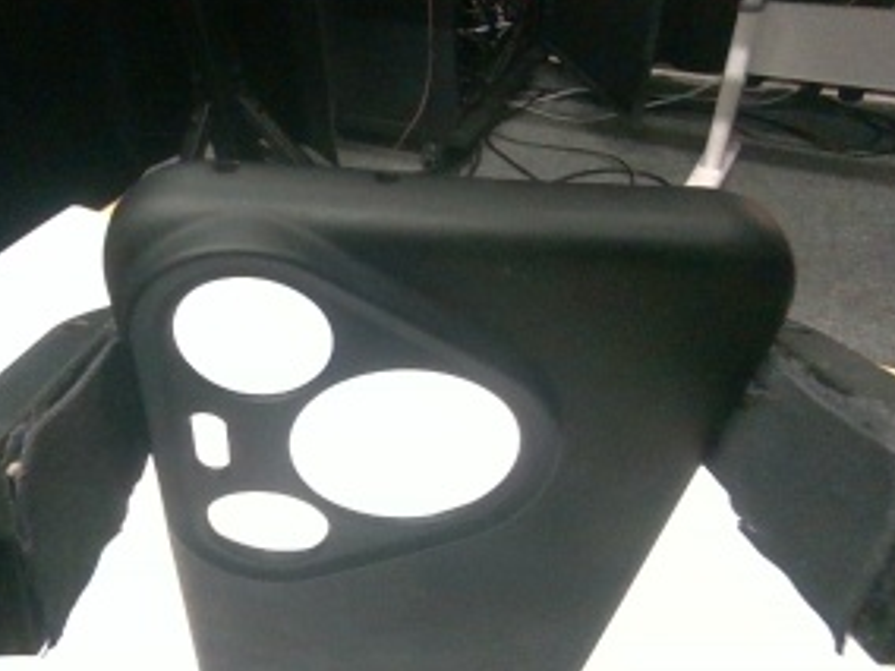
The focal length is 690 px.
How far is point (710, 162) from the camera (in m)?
1.55
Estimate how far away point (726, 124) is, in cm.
150.0
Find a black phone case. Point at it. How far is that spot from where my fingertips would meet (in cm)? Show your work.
Where the fingertips would meet: pixel (405, 356), depth ~ 11.2 cm
Black phone case: pixel (590, 297), depth ~ 7.4 cm
Ahead = object depth - fingertip depth = 7.4 - 11.2 = -3.8 cm
Right of the fingertips ~ 1.7 cm
Down from the fingertips ~ -0.9 cm
Straight-line distance = sqrt(ahead**2 + right**2 + down**2) = sqrt((-3.8)**2 + 1.7**2 + (-0.9)**2) = 4.3 cm
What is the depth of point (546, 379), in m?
0.08
